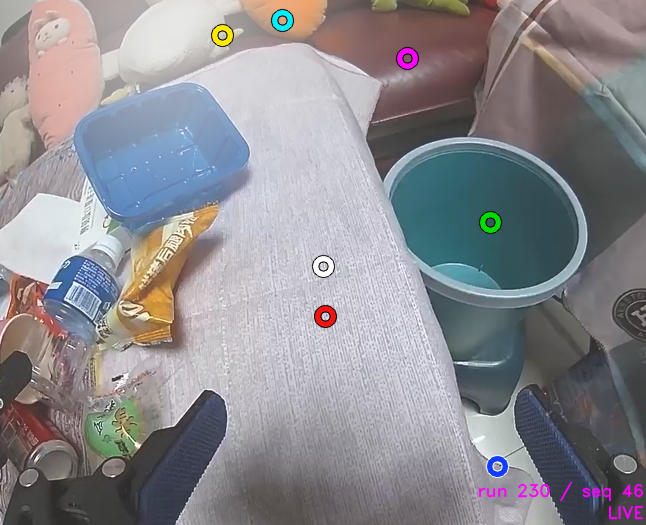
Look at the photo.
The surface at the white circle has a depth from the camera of 256 mm.
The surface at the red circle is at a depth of 232 mm.
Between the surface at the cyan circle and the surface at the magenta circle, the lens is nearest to the surface at the magenta circle.
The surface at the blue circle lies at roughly 263 mm from the camera.
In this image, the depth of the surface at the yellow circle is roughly 691 mm.
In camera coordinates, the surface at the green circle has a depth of 481 mm.
